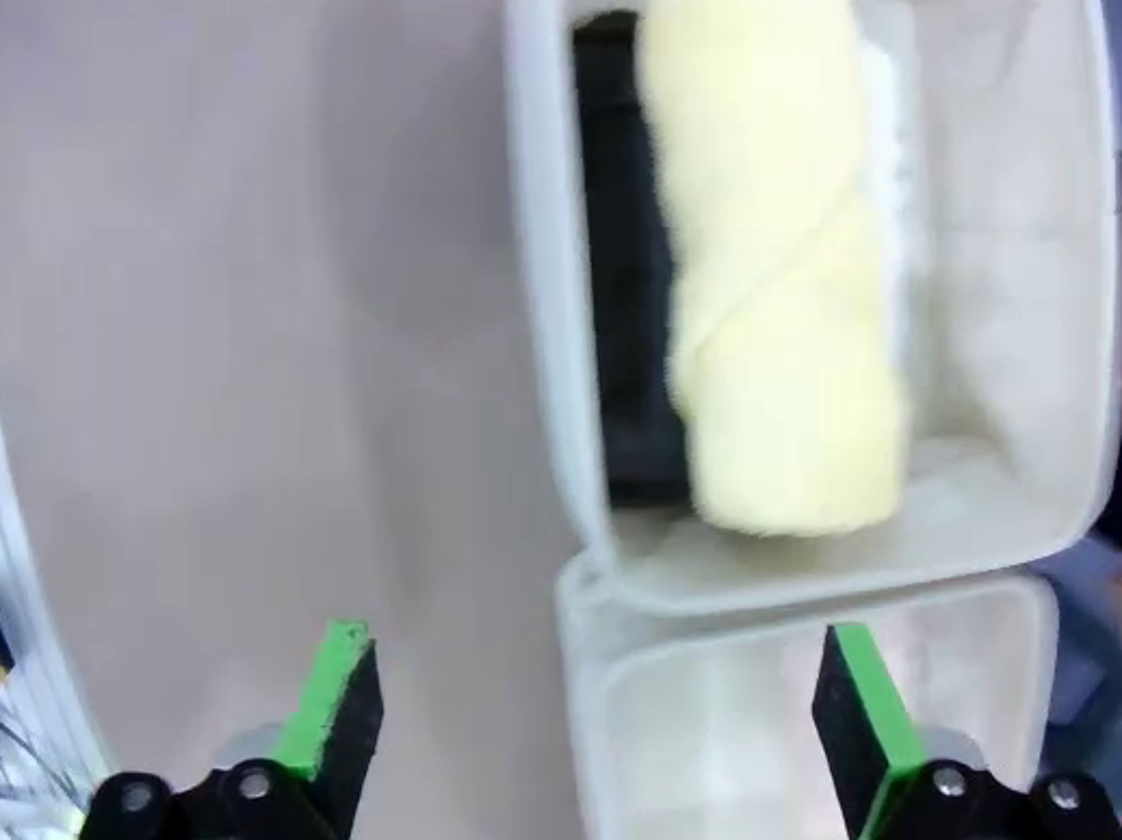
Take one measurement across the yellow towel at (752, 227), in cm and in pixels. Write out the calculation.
Real span ~ 7.2 cm
Edges: (672, 237), (874, 213)
Span in the image = sqrt((874 - 672)**2 + (237 - 213)**2) = 203 px
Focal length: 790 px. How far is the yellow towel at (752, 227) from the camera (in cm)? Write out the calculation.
Distance from the camera = focal length * real span / span in the image = 790 * 7.2 / 203 = 28.0 cm
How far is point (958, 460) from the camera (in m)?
0.37
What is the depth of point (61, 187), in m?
0.32
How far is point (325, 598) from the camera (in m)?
0.40
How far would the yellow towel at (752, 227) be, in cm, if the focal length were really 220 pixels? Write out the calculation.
Distance from the camera = focal length * real span / span in the image = 220 * 7.2 / 203 = 7.8 cm
